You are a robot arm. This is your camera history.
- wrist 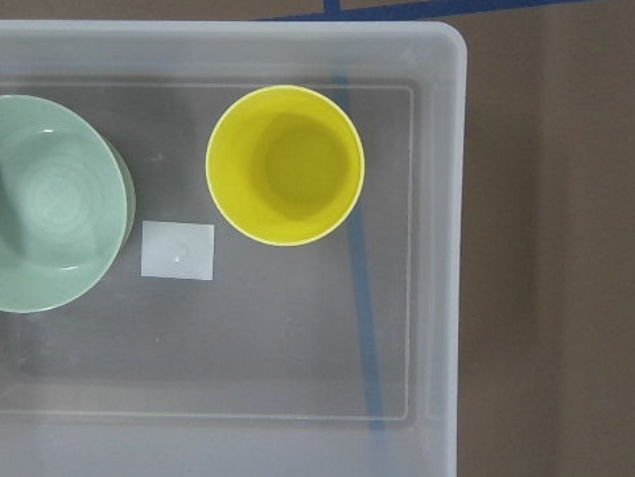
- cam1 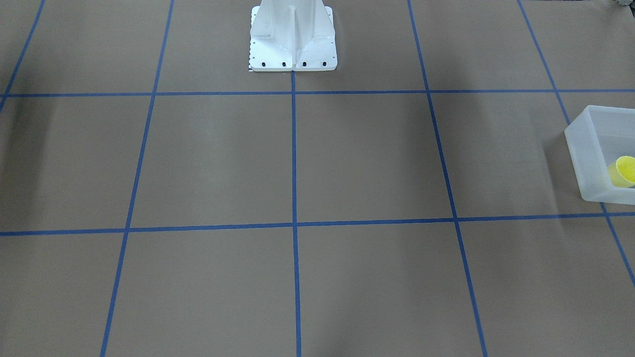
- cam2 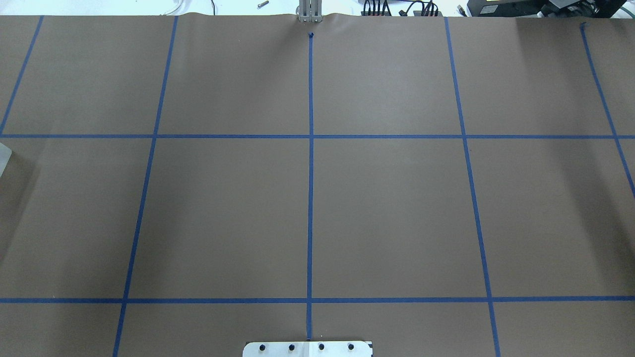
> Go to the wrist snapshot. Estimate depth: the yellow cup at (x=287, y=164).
380mm.
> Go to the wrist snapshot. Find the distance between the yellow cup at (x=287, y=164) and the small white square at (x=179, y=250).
87mm.
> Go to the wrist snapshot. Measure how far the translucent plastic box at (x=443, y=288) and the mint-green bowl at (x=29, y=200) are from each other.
266mm.
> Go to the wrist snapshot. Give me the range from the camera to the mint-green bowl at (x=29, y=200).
397mm.
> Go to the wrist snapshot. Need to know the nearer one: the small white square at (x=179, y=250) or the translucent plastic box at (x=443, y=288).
The translucent plastic box.
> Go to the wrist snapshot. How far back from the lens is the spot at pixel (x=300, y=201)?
379mm.
